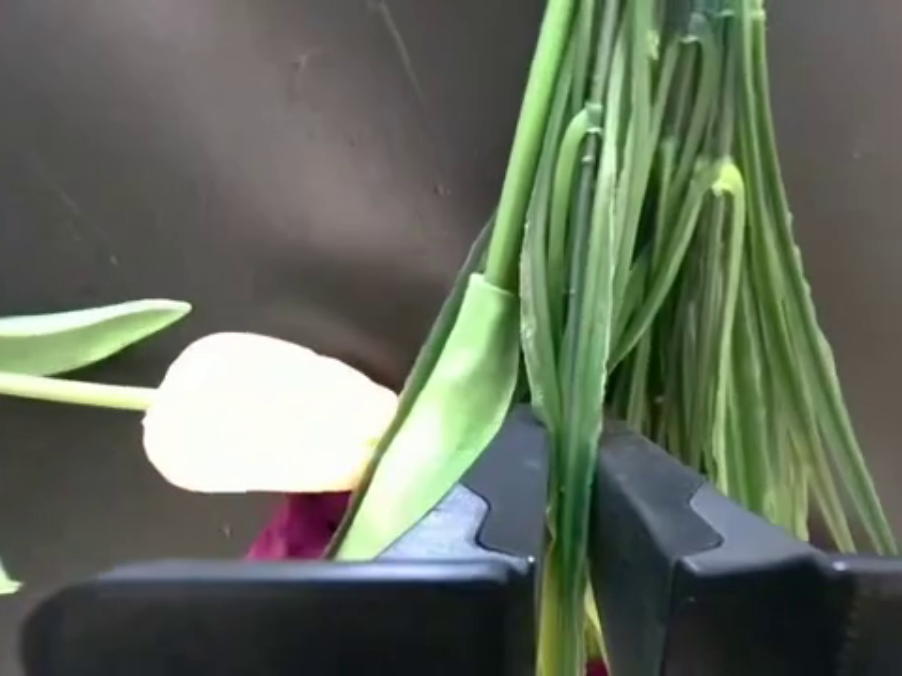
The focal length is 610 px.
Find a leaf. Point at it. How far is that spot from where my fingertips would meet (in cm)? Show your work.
Where the fingertips would meet: pixel (571, 436), depth ≈ 10.9 cm
Leaf: pixel (38, 344), depth ≈ 13.0 cm
Forward = object depth - fingertip depth = 13.0 - 10.9 = 2.1 cm
Right of the fingertips ≈ -11.2 cm
Down from the fingertips ≈ -1.6 cm
Straight-line distance = sqrt(forward^2 + right^2 + down^2) = sqrt(2.1^2 + (-11.2)^2 + (-1.6)^2) = 11.5 cm
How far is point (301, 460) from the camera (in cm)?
11.3
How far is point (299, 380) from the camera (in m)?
0.12
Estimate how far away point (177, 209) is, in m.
0.13
